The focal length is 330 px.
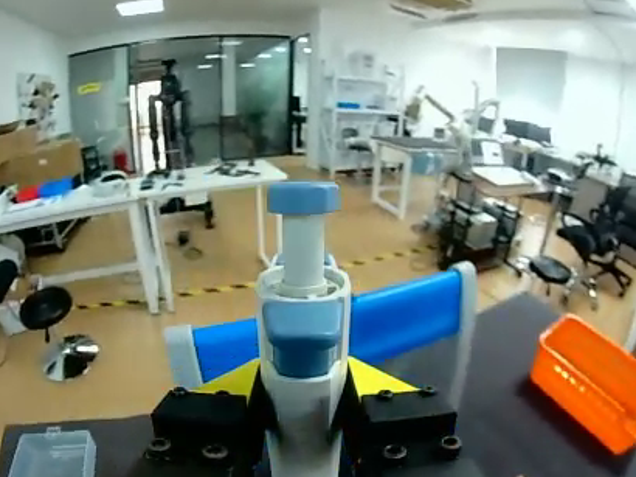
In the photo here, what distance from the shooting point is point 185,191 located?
1.545m

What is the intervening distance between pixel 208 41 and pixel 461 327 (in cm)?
589.1

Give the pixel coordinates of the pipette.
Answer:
(303, 300)

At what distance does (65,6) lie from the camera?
231.4cm

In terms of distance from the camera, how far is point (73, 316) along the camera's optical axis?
164.7 centimetres

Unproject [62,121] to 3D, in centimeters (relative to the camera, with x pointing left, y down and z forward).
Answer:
(404.0, -187.5, 384.9)

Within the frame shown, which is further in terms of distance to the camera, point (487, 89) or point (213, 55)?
point (487, 89)

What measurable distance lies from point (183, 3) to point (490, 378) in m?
5.049

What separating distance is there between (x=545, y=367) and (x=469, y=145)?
1922 millimetres

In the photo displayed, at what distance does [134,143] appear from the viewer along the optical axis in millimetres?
4824

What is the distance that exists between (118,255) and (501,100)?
6.394 metres

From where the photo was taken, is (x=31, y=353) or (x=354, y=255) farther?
(x=354, y=255)

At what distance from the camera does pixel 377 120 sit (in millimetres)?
4740

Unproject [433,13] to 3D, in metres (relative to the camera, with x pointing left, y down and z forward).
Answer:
(-1.717, -3.245, 3.753)

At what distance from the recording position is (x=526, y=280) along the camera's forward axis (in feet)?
7.175

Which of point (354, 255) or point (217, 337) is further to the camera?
point (354, 255)

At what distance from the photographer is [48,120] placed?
321.0 centimetres

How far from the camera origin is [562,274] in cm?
159.3
